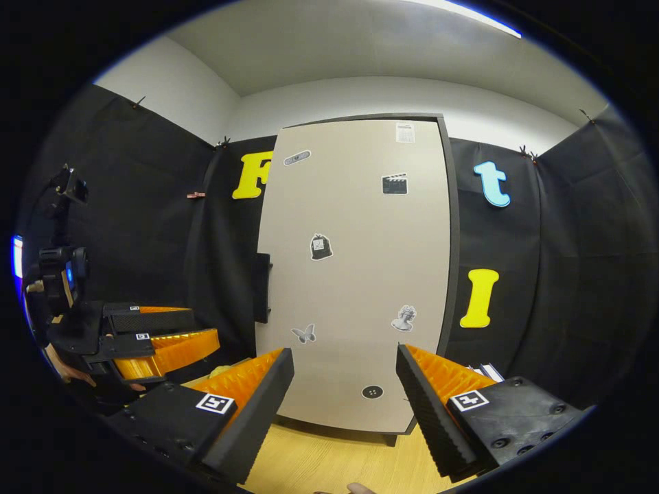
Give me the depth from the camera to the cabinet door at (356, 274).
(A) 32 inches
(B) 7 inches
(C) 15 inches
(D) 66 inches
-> (C) 15 inches
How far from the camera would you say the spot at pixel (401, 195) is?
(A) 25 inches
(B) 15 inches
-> (B) 15 inches
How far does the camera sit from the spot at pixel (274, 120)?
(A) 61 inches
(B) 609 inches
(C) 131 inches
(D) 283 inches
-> (A) 61 inches
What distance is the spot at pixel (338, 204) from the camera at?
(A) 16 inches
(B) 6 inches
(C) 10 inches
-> (A) 16 inches
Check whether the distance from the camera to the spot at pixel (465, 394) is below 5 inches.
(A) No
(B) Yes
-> (B) Yes
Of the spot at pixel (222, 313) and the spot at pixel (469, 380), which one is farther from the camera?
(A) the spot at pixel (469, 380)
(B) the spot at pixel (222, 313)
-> (B) the spot at pixel (222, 313)
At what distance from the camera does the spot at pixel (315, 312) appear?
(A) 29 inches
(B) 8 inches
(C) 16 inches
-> (C) 16 inches
